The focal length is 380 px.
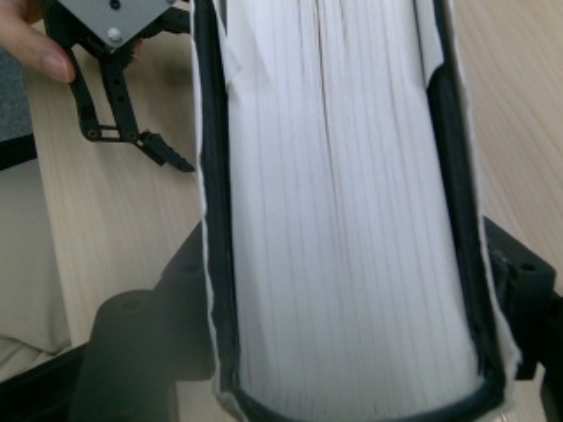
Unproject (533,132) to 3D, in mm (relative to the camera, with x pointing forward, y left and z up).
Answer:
(273, -189, 59)

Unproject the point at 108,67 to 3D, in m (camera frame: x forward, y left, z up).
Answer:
(0.239, 0.105, 0.087)

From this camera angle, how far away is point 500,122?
277mm

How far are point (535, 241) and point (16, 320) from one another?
1.433 ft

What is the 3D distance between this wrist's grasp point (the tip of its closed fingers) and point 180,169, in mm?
187

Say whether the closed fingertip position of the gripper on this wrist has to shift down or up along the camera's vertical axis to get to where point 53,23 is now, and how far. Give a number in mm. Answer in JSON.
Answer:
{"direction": "up", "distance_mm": 109}

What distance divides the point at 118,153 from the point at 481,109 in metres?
0.280

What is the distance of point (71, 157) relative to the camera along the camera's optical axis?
307 millimetres

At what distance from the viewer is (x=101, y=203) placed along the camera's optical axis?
29.4 cm

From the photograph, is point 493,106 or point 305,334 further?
point 493,106

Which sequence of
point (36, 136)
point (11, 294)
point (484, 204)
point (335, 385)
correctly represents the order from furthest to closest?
point (11, 294) → point (36, 136) → point (484, 204) → point (335, 385)

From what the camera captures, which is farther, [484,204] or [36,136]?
[36,136]

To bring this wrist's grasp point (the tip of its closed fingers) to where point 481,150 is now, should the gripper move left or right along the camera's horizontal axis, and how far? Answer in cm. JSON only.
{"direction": "right", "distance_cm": 13.2}

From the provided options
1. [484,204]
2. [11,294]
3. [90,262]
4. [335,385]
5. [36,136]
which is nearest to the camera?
[335,385]

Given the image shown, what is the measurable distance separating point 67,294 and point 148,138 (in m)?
0.127

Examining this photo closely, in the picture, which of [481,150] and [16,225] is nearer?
[481,150]

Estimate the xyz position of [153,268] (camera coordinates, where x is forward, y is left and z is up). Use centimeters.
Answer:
(27.7, 9.0, -4.1)

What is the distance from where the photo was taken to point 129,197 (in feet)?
0.962

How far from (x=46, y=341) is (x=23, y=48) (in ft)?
0.950

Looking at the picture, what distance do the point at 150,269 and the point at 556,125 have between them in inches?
12.48

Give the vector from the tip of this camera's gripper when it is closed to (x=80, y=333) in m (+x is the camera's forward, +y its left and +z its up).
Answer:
(0.159, 0.154, -0.078)

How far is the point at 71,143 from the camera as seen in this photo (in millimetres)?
311

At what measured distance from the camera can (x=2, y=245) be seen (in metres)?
0.361

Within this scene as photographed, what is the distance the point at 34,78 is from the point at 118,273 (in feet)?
0.618

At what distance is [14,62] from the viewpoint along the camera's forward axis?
1152 millimetres

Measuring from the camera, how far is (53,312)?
0.373m

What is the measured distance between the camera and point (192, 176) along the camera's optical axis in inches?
11.51
